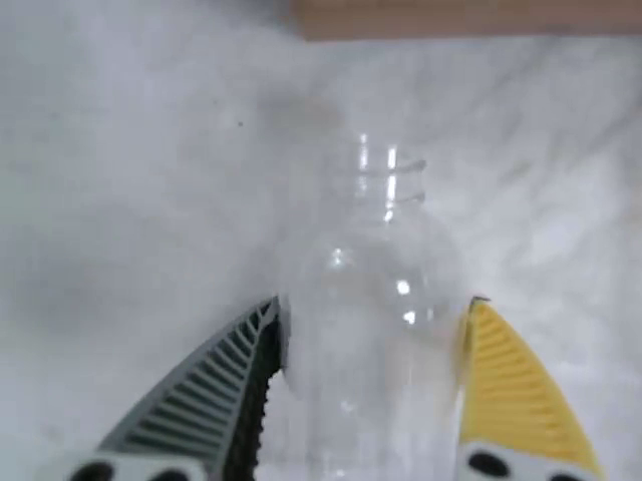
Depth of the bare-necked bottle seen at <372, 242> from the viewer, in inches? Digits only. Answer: 4.6
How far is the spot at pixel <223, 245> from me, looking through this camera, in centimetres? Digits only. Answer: 12.3
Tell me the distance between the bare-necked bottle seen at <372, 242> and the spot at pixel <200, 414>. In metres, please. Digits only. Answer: 0.057
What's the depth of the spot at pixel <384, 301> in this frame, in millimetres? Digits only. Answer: 118
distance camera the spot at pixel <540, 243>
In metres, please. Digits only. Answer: 0.122
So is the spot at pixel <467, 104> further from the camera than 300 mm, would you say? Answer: No
